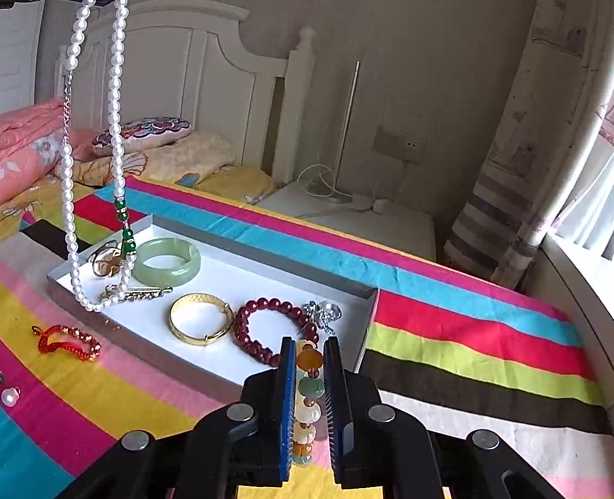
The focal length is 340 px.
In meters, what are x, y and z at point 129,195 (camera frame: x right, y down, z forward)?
(-0.300, -0.095, 0.507)

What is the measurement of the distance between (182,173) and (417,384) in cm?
92.1

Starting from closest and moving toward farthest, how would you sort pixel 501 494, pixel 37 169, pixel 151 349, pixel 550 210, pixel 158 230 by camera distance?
pixel 501 494 < pixel 151 349 < pixel 158 230 < pixel 550 210 < pixel 37 169

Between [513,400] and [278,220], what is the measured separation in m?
0.396

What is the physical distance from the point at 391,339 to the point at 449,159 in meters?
0.920

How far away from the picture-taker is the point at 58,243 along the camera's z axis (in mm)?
349

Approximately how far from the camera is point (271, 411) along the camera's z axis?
0.075 m

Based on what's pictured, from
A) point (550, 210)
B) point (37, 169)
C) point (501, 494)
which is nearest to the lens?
point (501, 494)

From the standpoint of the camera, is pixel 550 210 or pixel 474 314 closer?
pixel 474 314

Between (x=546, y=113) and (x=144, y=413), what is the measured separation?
92.8cm

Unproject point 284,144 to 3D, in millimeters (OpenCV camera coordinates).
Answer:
(-81, -374, 1155)

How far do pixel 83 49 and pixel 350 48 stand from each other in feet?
4.594

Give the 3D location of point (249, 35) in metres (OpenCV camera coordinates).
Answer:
(-0.214, -0.807, 1.061)

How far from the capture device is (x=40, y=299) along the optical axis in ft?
0.850

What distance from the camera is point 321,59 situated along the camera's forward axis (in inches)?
40.71

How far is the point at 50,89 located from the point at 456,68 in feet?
7.186

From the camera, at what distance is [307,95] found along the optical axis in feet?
3.611

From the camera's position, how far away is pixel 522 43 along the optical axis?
77.5cm

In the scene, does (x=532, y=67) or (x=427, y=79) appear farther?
(x=427, y=79)

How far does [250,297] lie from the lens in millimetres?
327

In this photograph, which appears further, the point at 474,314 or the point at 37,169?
the point at 37,169

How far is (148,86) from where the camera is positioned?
1226 millimetres

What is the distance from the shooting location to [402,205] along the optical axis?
115.1 centimetres
